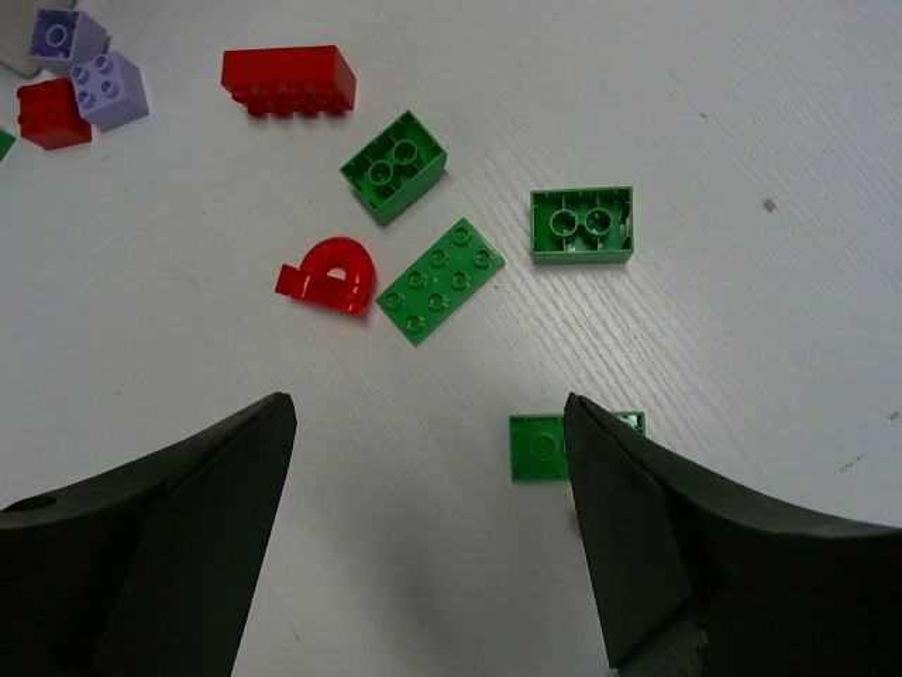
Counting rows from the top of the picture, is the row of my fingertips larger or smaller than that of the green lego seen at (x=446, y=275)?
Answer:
larger
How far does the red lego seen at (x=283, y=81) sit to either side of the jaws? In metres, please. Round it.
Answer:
left by 0.08 metres
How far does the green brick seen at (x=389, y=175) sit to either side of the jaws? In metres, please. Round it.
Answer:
left by 0.03 metres
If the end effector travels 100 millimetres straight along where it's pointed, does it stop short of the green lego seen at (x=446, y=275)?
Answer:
yep
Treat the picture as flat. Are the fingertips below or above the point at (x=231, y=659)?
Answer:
above
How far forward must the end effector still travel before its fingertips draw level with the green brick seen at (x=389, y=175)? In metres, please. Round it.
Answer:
0.17 metres
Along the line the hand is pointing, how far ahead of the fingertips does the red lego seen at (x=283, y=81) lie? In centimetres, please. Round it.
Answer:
20 centimetres
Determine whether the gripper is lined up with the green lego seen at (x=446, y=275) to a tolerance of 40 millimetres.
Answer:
nope
